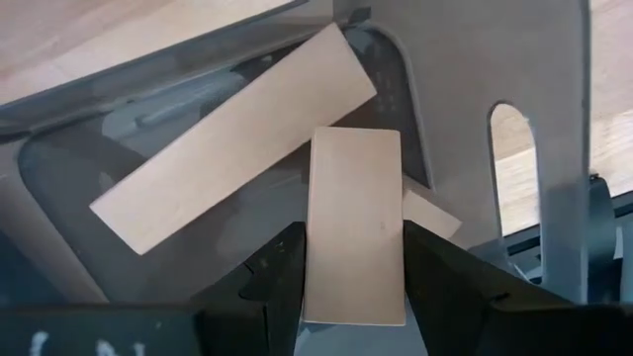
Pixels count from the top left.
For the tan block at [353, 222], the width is 1.1 inches.
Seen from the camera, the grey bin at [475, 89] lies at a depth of 5.7 inches.
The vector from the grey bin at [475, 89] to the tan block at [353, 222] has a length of 3.7 inches.
